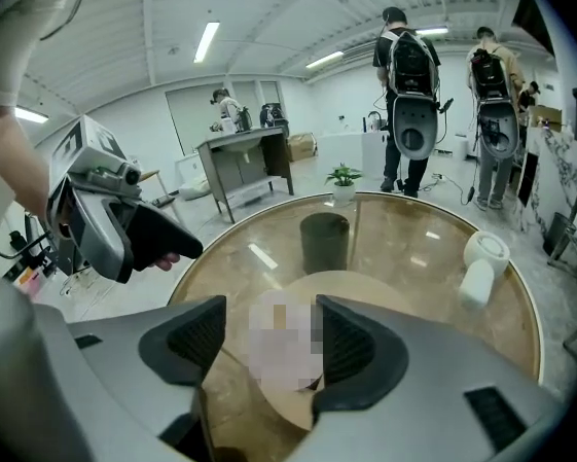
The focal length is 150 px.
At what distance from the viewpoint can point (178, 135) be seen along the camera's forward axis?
290.3cm

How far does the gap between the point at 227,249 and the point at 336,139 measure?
2.025 meters

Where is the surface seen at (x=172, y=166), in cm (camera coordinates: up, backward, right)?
(159.3, -303.0, -284.9)

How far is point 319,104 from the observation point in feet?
15.701

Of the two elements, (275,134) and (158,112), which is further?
(158,112)

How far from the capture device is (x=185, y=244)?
163mm

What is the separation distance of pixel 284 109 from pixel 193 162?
3.484 metres

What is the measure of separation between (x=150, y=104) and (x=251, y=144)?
3.631 metres

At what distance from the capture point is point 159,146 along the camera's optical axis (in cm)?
267.0

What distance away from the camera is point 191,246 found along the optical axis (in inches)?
6.56

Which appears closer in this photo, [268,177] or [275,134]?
[275,134]

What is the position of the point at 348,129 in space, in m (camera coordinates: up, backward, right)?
(3.413, -4.603, 2.119)

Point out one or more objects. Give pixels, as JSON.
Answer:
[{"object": "small pink container", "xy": [284, 351]}]

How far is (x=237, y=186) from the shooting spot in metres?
1.706

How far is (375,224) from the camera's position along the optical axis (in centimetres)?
42.1

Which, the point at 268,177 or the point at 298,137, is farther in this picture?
the point at 298,137

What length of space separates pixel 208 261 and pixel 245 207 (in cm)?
147.7

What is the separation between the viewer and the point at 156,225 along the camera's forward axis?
0.144 meters
